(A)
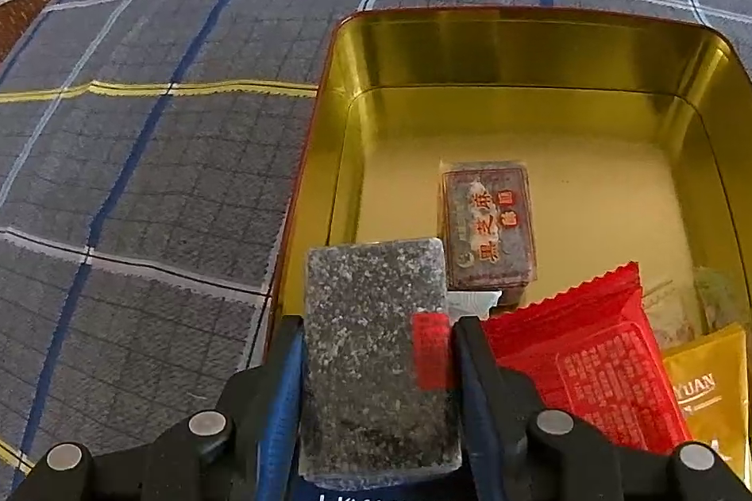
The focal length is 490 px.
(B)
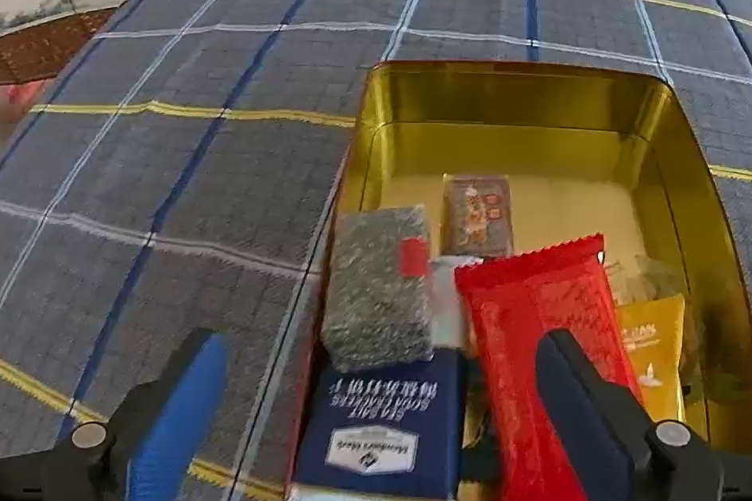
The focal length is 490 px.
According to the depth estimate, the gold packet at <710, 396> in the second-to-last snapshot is eleven centimetres from the camera.
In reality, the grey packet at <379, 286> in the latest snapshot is four centimetres wide.
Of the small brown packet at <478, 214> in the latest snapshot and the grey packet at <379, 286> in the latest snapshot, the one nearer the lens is the grey packet.
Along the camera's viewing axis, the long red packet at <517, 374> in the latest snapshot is sixteen centimetres out.
